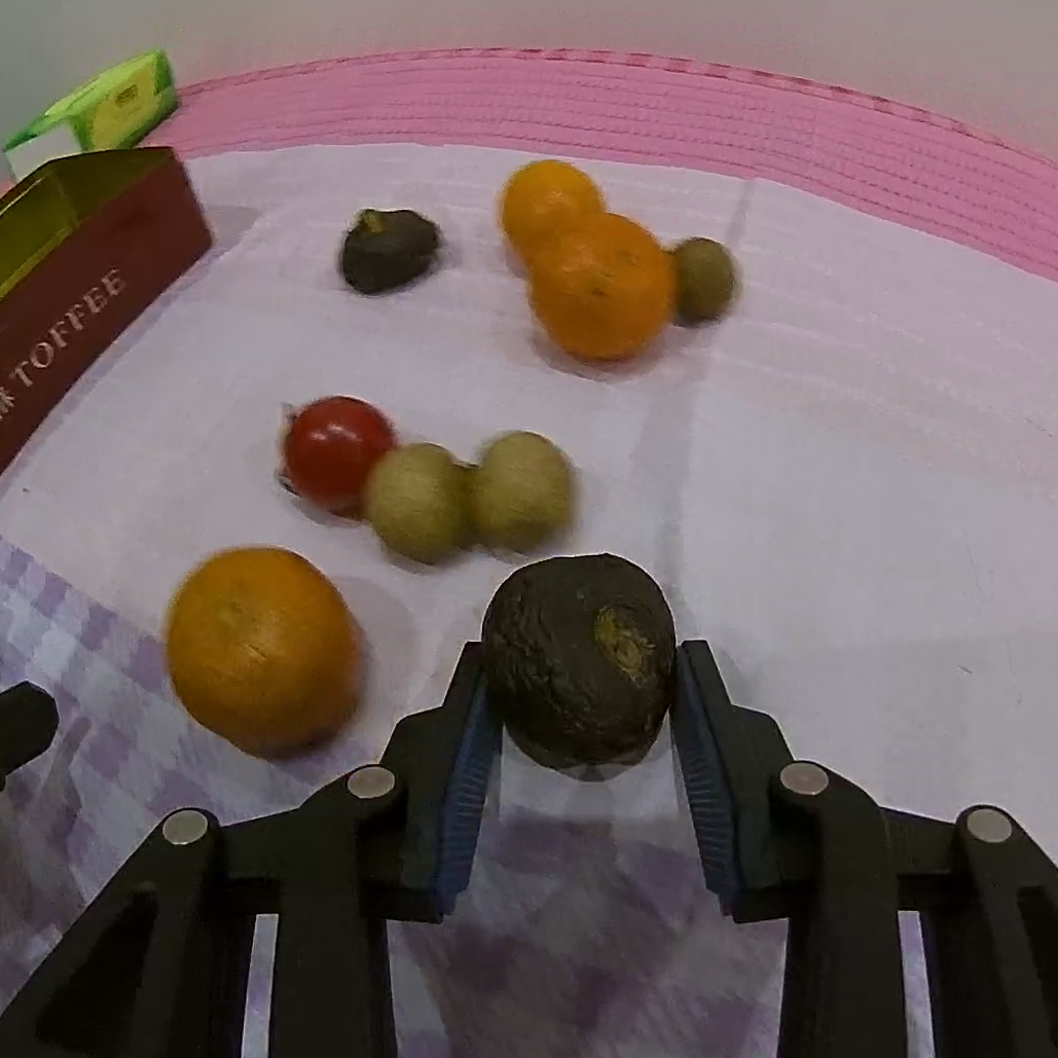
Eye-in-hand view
What's the brown-green fruit at (579, 634)'s width? Report lengths in inches.

about 1.3 in

Please report the distance between the lens and the dark fruit at (391, 249). Report lengths in inches.

about 7.5 in

I need to know which is nearer the camera, the brown-green fruit at (579, 634) or the red tomato.

the brown-green fruit

